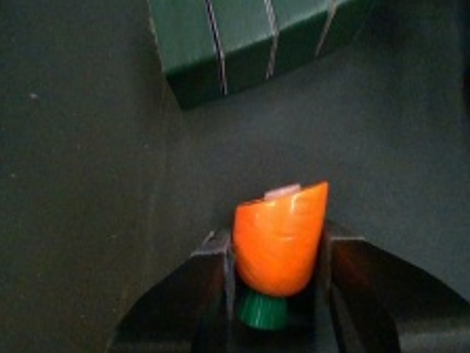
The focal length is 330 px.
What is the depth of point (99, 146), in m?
0.160
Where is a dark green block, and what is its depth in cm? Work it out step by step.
Position in the image: (183, 30)
Endpoints: (154, 33), (209, 20)
Span in the image = √((209 - 154)² + (33 - 20)²) = 57 px
Real span ≈ 2.2 cm
Depth = focal length · real span / span in the image = 330 · 2.2 / 57 = 12.7 cm
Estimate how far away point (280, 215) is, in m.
0.121
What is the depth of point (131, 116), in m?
0.162
